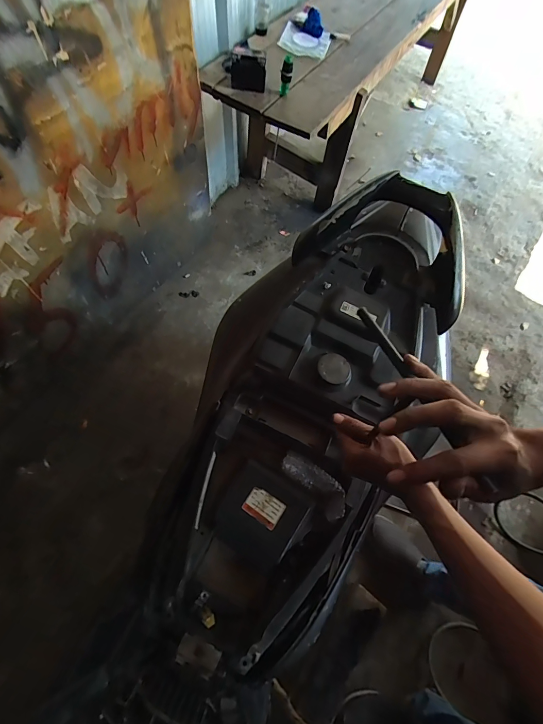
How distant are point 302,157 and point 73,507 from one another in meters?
1.644

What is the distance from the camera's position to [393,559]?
3.395ft

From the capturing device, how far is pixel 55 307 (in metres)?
1.055

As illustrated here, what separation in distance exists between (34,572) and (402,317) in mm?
1209

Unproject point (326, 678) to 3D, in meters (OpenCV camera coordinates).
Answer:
(0.143, 0.824, 0.901)

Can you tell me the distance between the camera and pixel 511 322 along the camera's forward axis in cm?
151.3

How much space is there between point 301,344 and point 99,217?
2.643 feet

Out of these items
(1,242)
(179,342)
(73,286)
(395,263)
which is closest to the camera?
(395,263)

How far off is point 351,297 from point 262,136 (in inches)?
53.74

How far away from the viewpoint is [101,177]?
94.5cm

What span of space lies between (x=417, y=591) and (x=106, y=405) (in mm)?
1140

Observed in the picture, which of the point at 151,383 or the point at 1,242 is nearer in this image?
the point at 1,242

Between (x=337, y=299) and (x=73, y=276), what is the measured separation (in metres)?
0.856

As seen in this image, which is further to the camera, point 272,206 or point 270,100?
point 272,206

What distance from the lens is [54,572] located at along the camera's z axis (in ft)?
3.271

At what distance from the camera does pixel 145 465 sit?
115.0 cm

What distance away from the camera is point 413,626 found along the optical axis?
0.983 meters

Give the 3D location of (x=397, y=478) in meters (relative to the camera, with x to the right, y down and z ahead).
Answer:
(0.099, 0.092, 0.273)

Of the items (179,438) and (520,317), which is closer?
(179,438)

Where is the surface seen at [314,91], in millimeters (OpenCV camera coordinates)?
(141, -901, 1153)

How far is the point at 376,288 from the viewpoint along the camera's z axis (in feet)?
2.056

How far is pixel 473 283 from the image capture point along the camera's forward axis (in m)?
1.628

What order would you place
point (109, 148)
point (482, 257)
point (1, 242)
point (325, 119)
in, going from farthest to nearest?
point (482, 257), point (325, 119), point (109, 148), point (1, 242)
